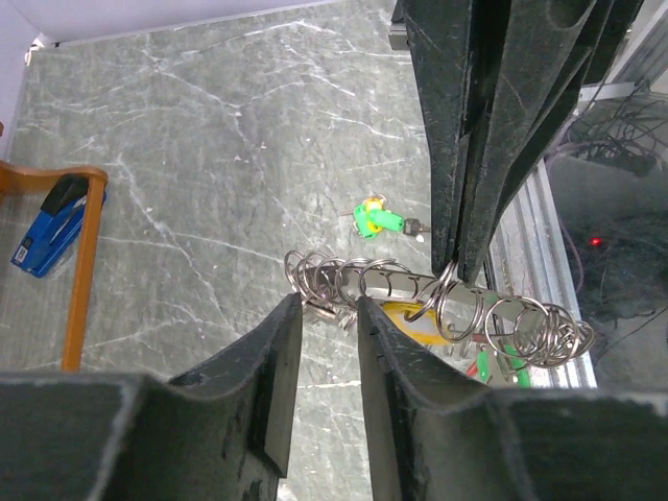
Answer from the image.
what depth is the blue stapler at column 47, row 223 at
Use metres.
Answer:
0.547
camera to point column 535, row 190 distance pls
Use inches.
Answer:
20.8
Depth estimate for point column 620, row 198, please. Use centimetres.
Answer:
60.6
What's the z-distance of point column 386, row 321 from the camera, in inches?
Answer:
4.8
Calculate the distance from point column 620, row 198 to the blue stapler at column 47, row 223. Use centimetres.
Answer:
82.0
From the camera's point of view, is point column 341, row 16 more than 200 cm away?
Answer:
nope
